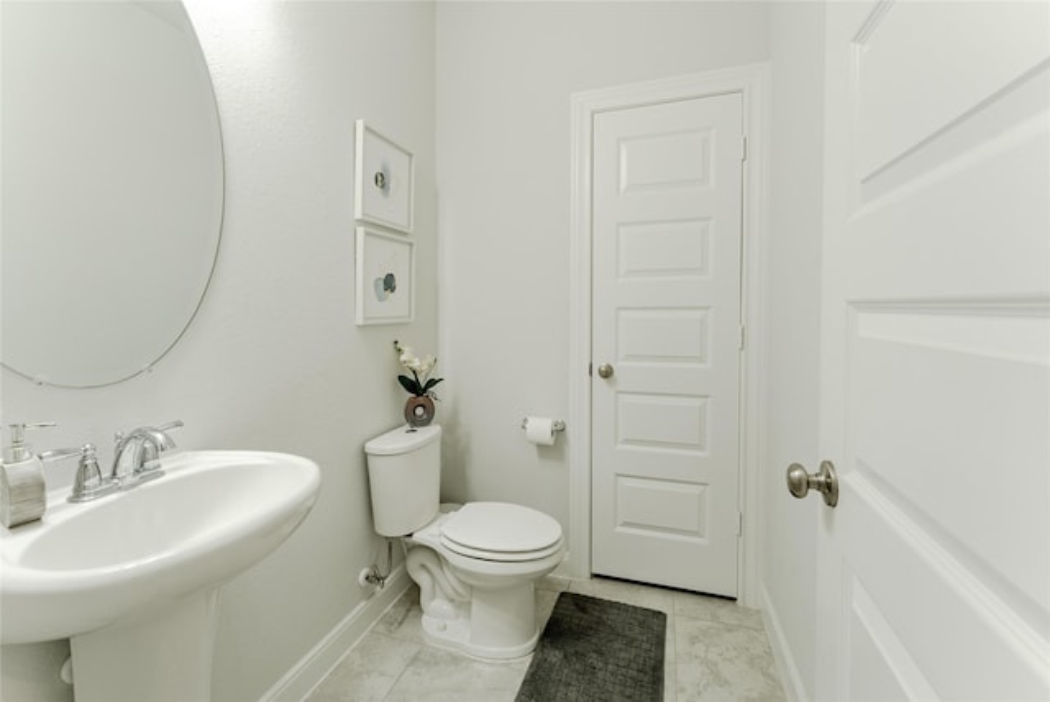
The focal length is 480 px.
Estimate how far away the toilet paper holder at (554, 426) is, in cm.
209.0
